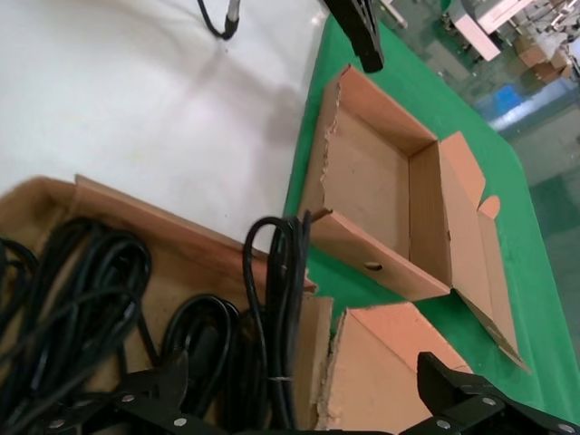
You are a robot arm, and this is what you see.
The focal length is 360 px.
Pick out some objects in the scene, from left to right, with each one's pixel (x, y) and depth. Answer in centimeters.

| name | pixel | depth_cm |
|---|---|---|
| black cable bundle | [81, 301] | 19.9 |
| open cardboard box | [189, 259] | 27.8 |
| black cable bundle | [203, 326] | 24.9 |
| open cardboard box | [371, 381] | 29.7 |
| open cardboard box | [400, 205] | 48.1 |
| open cardboard box | [559, 66] | 514.7 |

